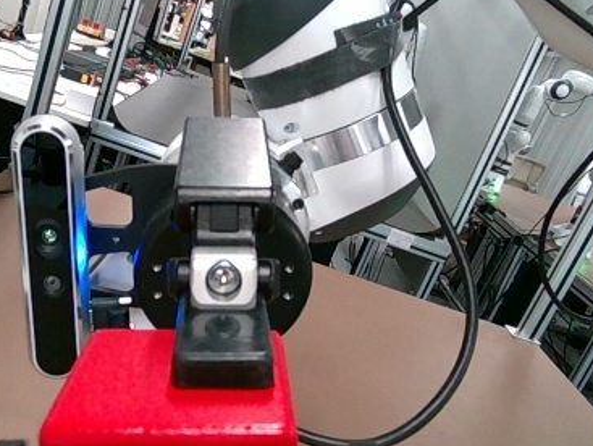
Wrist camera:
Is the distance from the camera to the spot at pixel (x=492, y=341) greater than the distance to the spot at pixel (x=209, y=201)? Yes.
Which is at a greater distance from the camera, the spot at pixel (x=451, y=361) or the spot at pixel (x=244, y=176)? spot at pixel (x=451, y=361)
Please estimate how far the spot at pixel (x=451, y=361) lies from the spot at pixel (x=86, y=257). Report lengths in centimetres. 105.8
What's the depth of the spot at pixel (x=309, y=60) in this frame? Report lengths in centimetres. 37.4
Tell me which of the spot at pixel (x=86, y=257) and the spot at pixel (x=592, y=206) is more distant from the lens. spot at pixel (x=592, y=206)
